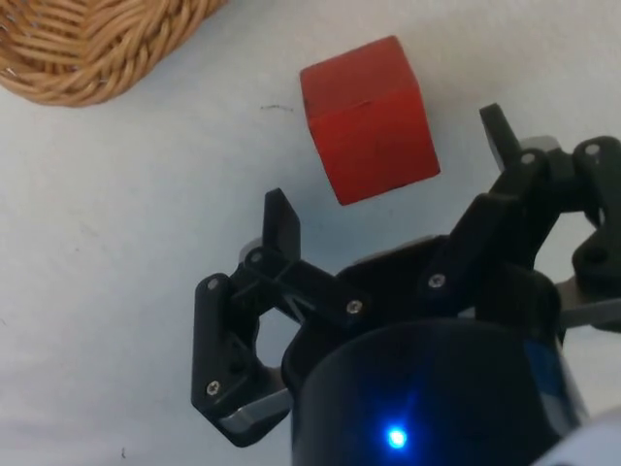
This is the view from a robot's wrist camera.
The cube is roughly 0.047 metres across.
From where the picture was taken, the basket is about 0.214 metres away.
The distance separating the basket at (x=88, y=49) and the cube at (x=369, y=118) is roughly 0.110 metres.
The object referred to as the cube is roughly 0.067 metres long.
